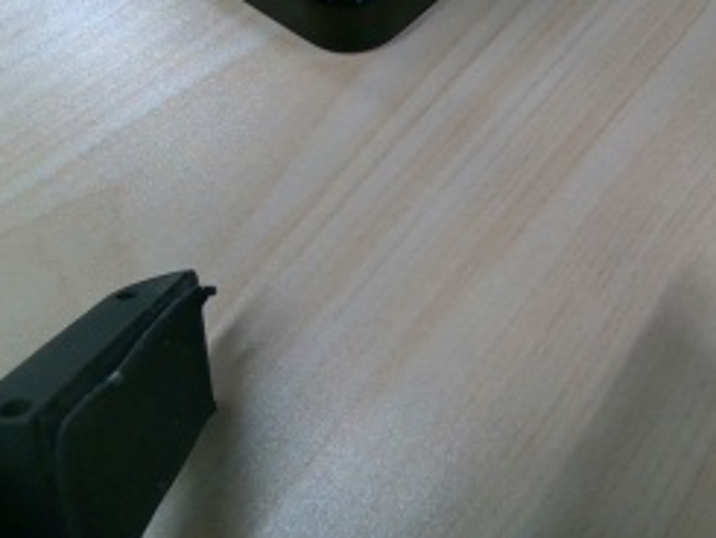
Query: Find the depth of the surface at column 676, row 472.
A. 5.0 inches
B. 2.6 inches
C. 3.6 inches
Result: C.
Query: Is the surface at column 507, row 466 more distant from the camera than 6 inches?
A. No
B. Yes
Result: A.
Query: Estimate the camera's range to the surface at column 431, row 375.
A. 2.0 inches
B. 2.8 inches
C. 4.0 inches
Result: C.
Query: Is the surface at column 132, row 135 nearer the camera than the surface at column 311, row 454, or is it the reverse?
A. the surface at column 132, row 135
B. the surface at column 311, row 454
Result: B.
